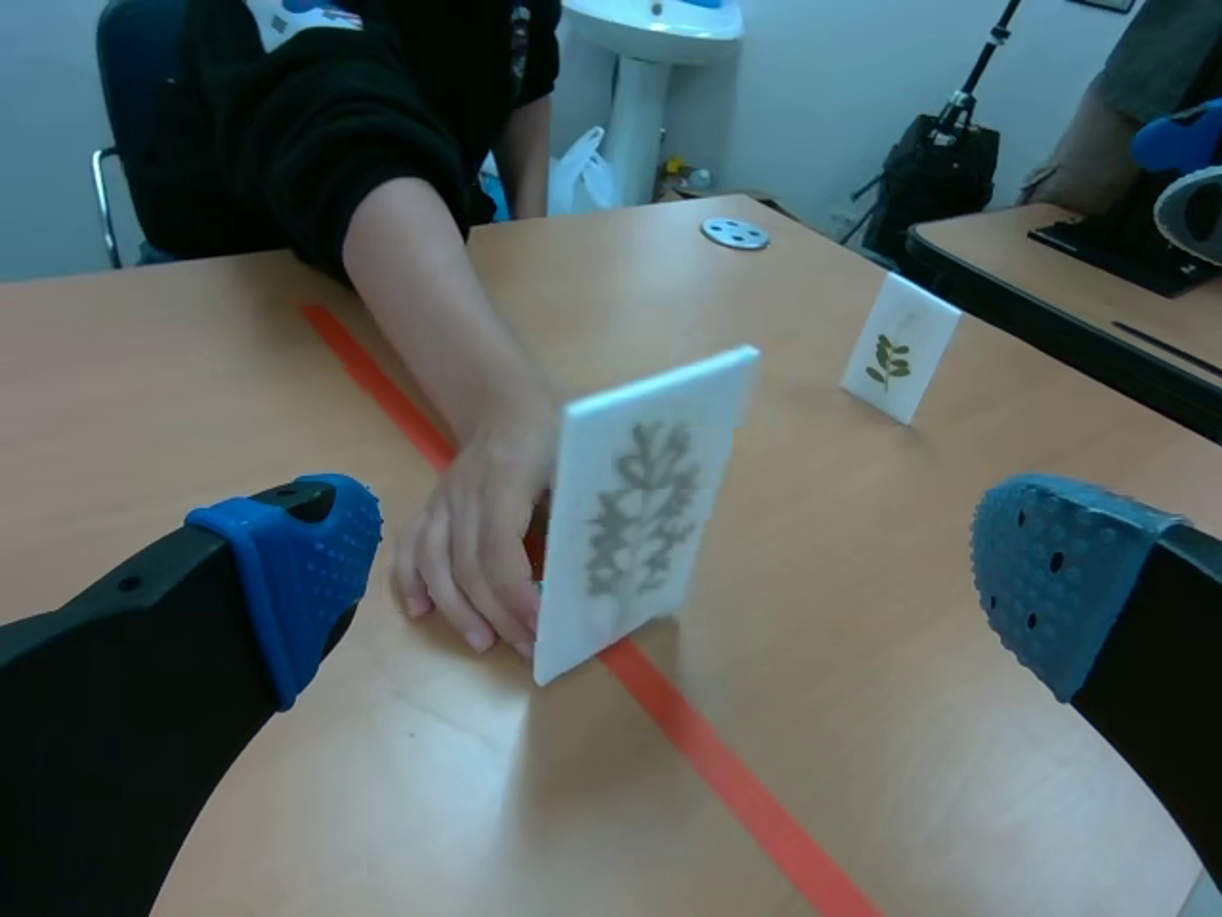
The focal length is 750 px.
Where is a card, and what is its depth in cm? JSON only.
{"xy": [909, 325], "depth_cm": 54.6}
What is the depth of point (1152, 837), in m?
0.33
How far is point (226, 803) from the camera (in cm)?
27.5
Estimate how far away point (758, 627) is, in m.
0.39
